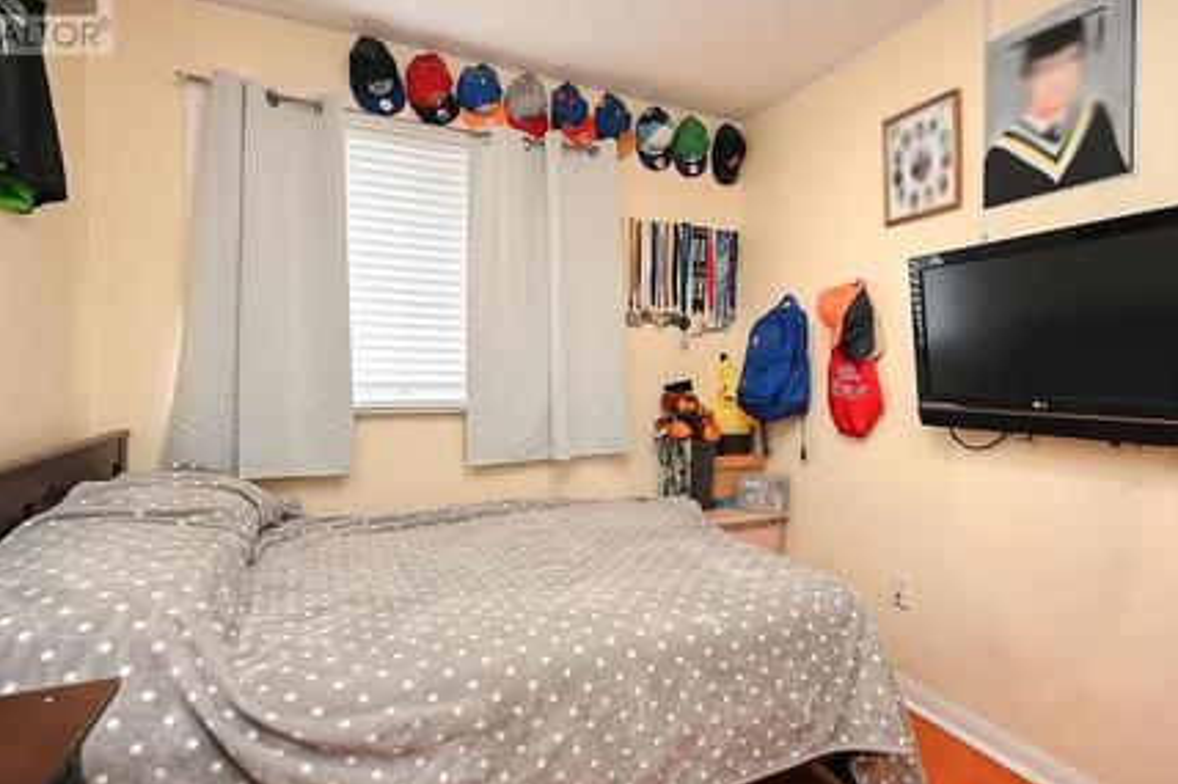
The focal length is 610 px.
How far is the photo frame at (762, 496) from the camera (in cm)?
304.4
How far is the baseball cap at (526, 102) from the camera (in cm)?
274.0
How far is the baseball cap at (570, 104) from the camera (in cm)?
282.3
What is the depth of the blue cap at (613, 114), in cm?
293.6
